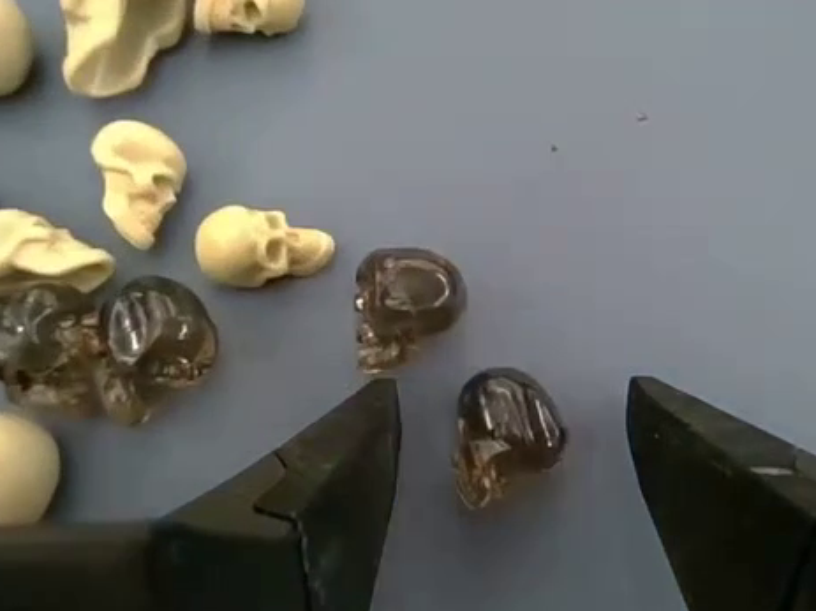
Query: Shift needed to aim at the cream skull at <9, 252>, excluding any forward motion (centimeters)?
Result: 8.8cm to the left, then 3.1cm up
